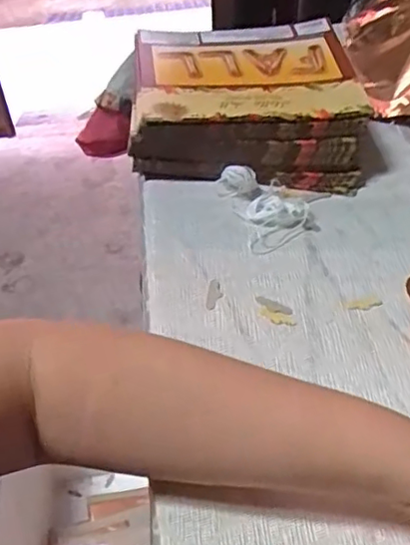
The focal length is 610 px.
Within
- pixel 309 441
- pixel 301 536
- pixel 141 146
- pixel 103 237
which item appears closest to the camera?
pixel 309 441

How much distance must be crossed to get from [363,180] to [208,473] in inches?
13.36

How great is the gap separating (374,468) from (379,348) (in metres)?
0.158

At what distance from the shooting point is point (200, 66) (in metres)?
0.556

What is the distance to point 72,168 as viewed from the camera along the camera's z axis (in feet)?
5.966

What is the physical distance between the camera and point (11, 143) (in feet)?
6.531

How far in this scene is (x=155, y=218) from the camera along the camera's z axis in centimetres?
52.2

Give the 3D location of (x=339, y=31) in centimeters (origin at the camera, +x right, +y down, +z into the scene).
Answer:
(14.8, -26.6, 68.1)

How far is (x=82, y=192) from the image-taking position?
172.7 cm

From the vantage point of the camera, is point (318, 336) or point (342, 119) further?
point (342, 119)

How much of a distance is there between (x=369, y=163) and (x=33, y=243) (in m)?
1.281

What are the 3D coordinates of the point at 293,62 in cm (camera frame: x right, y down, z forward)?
(8.2, -19.4, 56.9)

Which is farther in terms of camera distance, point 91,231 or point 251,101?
point 91,231

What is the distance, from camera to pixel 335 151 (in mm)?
533

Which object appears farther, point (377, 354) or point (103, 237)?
point (103, 237)

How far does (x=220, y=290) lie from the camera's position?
0.466 m

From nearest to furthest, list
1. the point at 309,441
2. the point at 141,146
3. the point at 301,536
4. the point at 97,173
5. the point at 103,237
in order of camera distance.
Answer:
1. the point at 309,441
2. the point at 301,536
3. the point at 141,146
4. the point at 103,237
5. the point at 97,173

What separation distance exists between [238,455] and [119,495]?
0.865 m

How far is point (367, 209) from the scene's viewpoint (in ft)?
1.769

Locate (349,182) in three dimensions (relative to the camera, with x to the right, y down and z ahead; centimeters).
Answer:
(13.0, -8.1, 55.5)

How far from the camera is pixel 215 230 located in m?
0.509

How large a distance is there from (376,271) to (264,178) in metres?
0.129

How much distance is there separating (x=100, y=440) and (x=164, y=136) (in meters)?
0.291
